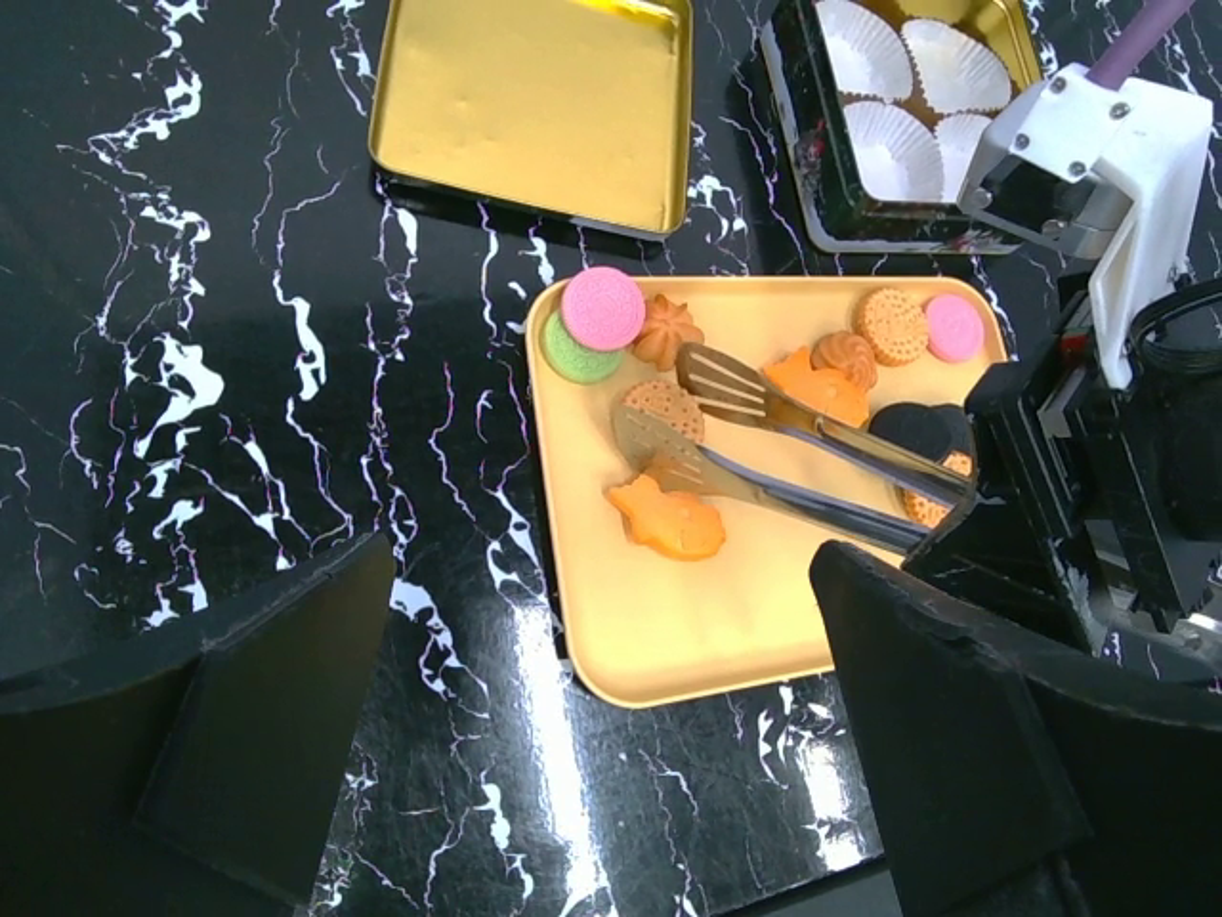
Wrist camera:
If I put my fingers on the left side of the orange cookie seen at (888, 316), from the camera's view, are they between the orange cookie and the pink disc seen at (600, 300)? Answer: Yes.
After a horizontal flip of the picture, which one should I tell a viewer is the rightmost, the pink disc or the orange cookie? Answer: The pink disc.
